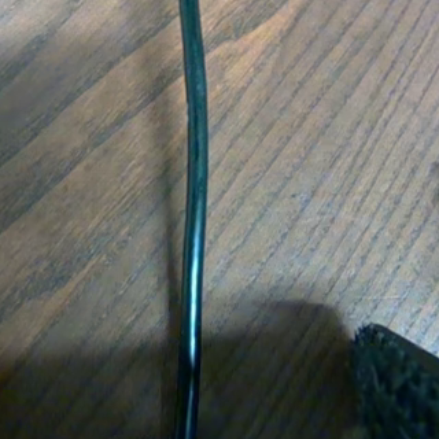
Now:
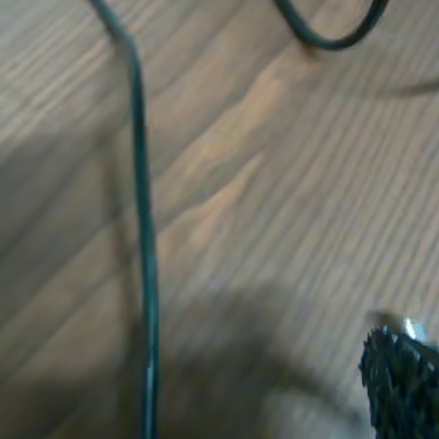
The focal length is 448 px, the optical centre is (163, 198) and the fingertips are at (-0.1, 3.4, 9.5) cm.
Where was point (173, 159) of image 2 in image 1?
out of view
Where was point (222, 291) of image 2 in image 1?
[265, 131]
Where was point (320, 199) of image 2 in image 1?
[380, 38]
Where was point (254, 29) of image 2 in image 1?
out of view
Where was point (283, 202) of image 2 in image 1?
[336, 39]
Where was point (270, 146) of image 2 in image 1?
out of view
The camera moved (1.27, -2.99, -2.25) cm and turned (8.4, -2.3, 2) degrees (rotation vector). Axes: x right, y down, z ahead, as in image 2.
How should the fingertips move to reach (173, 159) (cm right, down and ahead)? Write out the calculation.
In image 1: out of view, so can't triangulate
Estimated depth ≈ 16.4 cm
Right of the camera = (x - centre x) · depth / focal length = (173 - 163) · 16.4 / 448 = 0.4 cm
Down from the camera = (y - centre y) · depth / focal length = (159 - 198) · 16.4 / 448 = -1.4 cm
Offset = (right, down, depth) - fingertips = (0.4, -1.4, 16.4) - (-0.1, 3.4, 9.5) = (0.5, -4.8, 6.9) cm
Would the fingertips close on that exact spot? no
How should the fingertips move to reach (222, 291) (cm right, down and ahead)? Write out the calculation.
In image 1: (265, 131)
Lens distortion: small
Corrected for the turn = (265, 131) rotated by (-8.4, 2.3, -2) degrees = (282, 193)
Parallax in y = 193 - 291 = -98 px
Pixels from centre = 193 - 198 = -5 px
Depth = (focal length · move down - pixels from centre · move ahead) / parallax = (448 · (-2.99) - (-5) · (-2.25)) / (-98) = (-1339.52 - 11.25) / (-98) = -1350.77 / (-98) = 13.8 cm
Right of the camera = (x - centre x) · depth / focal length = (222 - 163) · 13.8 / 448 = 1.8 cm
Down from the camera = (y - centre y) · depth / focal length = (291 - 198) · 13.8 / 448 = 2.9 cm
Offset = (right, down, depth) - fingertips = (1.8, 2.9, 13.8) - (-0.1, 3.4, 9.5) = (1.9, -0.5, 4.3) cm
Would the fingertips close on that exact spot? no
